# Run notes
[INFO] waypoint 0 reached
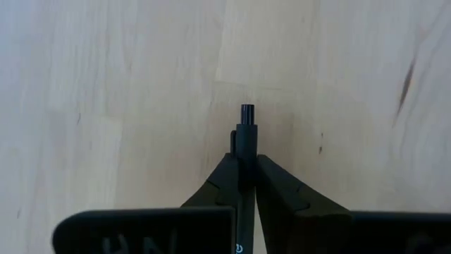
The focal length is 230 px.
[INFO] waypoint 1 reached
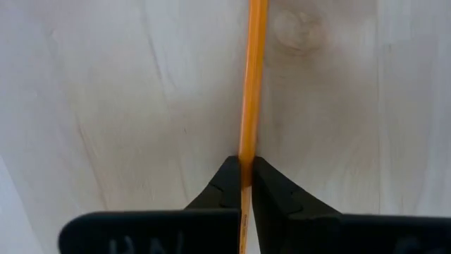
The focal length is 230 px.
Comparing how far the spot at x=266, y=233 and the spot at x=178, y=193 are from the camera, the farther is the spot at x=178, y=193.
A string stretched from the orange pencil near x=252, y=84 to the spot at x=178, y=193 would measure 6.2 cm.
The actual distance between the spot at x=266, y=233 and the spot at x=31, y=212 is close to 12.5 cm.
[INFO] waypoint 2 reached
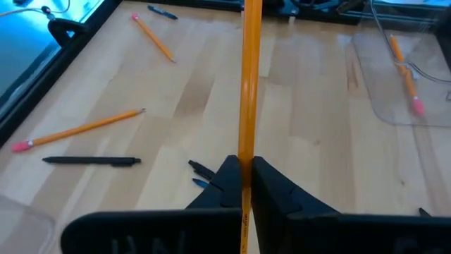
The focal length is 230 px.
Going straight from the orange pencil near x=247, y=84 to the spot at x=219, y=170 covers 3.8 cm.
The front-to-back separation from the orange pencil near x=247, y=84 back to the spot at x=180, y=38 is 38.2 cm.
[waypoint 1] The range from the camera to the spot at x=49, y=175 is 11.4 cm.
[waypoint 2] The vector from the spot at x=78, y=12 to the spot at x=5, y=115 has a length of 29.3 cm.
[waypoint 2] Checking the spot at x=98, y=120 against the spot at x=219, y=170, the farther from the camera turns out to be the spot at x=98, y=120.
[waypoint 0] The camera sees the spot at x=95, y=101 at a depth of 12.5 cm.
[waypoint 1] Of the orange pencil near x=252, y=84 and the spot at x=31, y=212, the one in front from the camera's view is the orange pencil near x=252, y=84.
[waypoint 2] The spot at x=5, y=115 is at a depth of 35.9 cm.
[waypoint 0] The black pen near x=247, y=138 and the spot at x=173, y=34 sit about 6.8 cm from each other.
